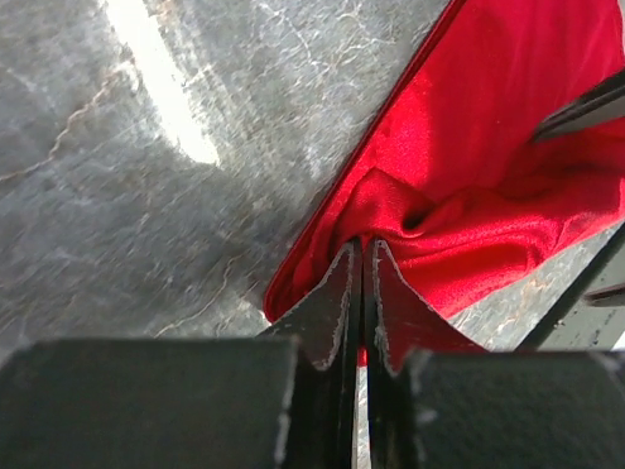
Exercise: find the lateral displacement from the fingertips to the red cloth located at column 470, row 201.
right: 4 centimeters
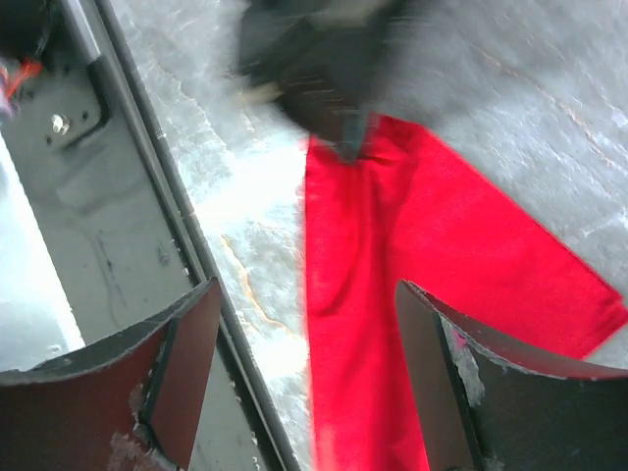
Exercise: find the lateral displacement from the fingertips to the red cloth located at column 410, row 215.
right: 7 centimeters
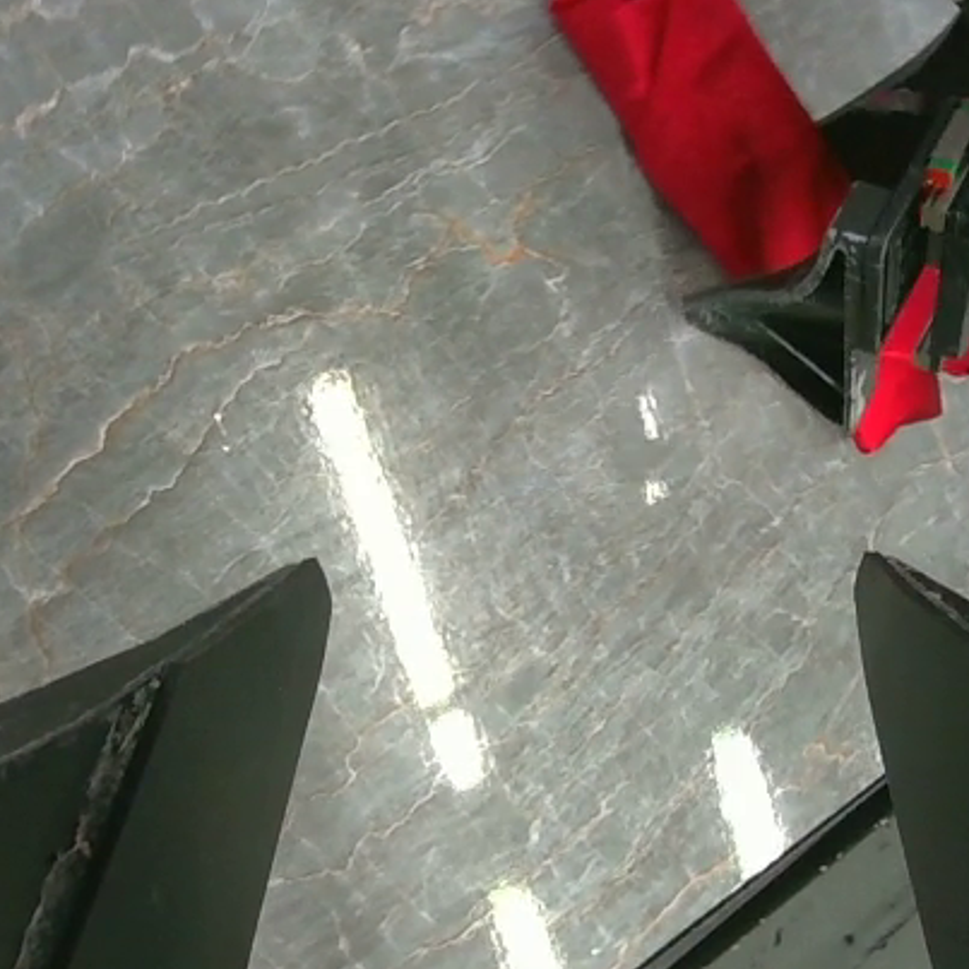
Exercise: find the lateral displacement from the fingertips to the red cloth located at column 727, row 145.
right: 5 centimeters
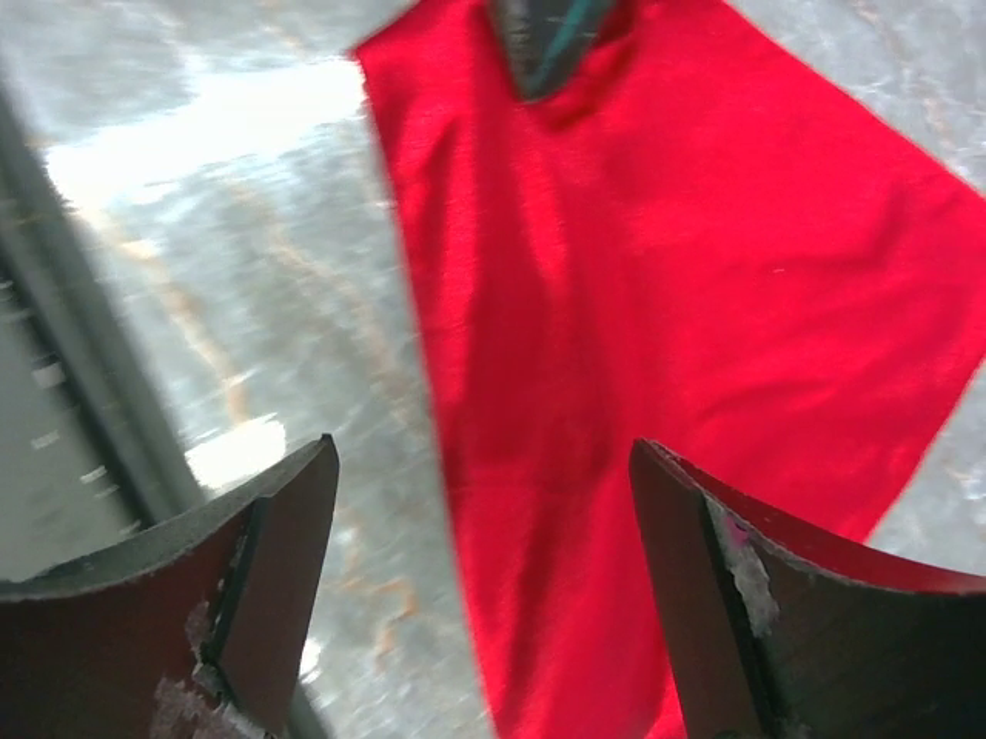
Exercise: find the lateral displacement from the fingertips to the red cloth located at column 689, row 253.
right: 6 centimeters
